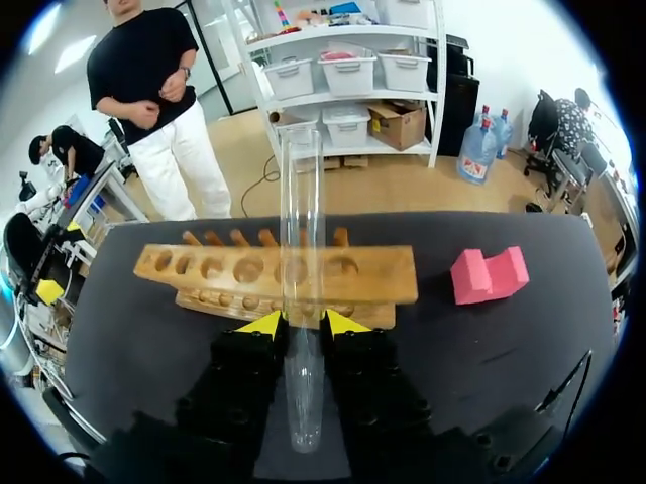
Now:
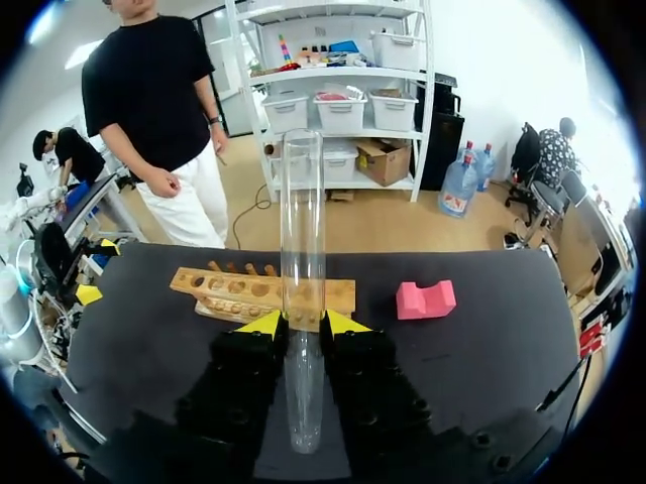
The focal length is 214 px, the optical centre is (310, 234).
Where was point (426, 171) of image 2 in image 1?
[443, 135]
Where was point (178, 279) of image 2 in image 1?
[142, 263]
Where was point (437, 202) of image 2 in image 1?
[456, 167]
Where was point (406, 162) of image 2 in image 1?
[421, 125]
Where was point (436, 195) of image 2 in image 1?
[454, 160]
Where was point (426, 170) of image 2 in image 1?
[443, 134]
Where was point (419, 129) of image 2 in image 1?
[433, 90]
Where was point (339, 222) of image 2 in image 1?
[354, 192]
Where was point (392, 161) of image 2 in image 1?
[407, 124]
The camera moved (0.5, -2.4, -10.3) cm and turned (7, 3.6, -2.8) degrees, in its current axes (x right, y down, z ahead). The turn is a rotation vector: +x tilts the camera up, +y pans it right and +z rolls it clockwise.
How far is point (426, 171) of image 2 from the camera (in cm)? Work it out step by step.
Same point in image 1: (443, 135)
Lens distortion: too large to triangulate
Estimated depth ≈ 150.1 cm
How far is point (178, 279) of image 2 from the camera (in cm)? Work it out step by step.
Same point in image 1: (142, 263)
Lens distortion: too large to triangulate
Estimated depth ≈ 24.9 cm
